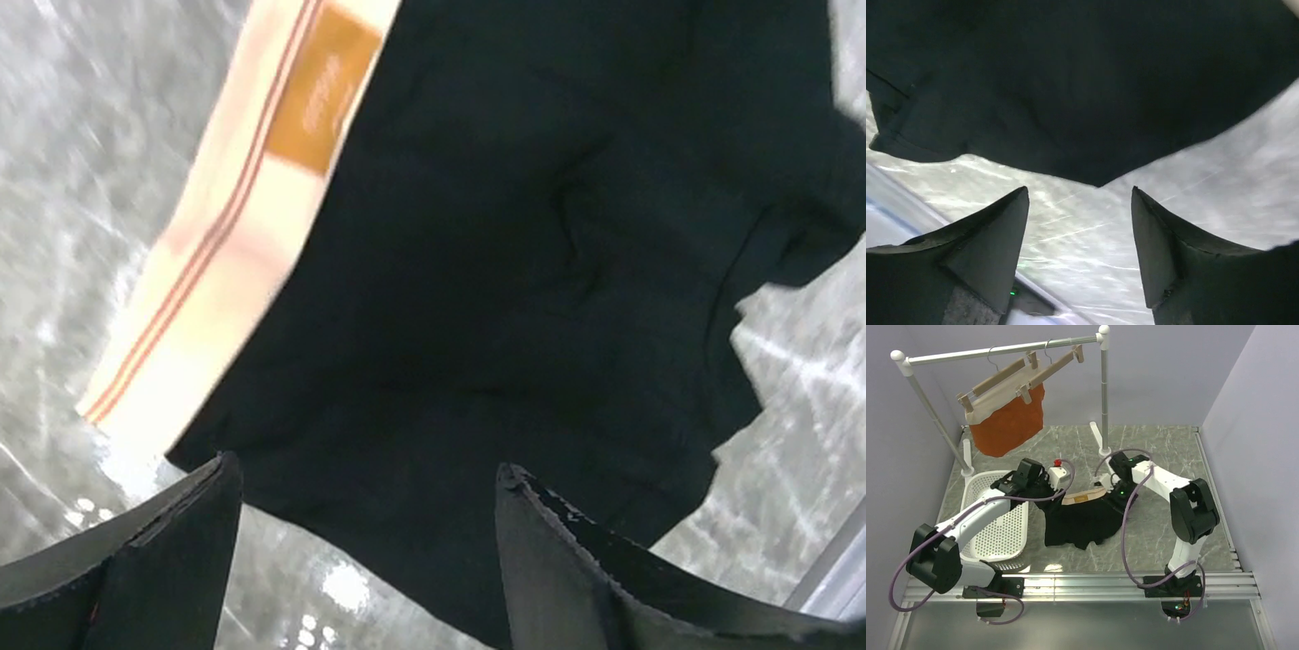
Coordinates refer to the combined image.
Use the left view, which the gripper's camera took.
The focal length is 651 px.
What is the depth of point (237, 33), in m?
0.23
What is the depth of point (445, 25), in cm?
23.8
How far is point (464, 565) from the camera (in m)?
0.26
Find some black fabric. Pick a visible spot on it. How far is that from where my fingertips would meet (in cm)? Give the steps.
Where the fingertips would meet: at (367, 476), depth ~ 14.9 cm
Black fabric: at (529, 245), depth ~ 24.7 cm
Forward = object depth - fingertip depth = 24.7 - 14.9 = 9.8 cm
Right of the fingertips ~ 5.7 cm
Down from the fingertips ~ -7.6 cm
Straight-line distance = sqrt(forward**2 + right**2 + down**2) = sqrt(9.8**2 + 5.7**2 + (-7.6)**2) = 13.6 cm
